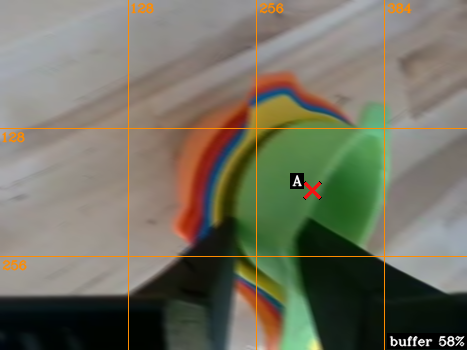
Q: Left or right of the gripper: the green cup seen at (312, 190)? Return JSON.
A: {"result": "right"}
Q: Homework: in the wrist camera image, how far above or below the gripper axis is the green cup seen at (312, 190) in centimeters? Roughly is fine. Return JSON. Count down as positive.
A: {"down_cm": -2}
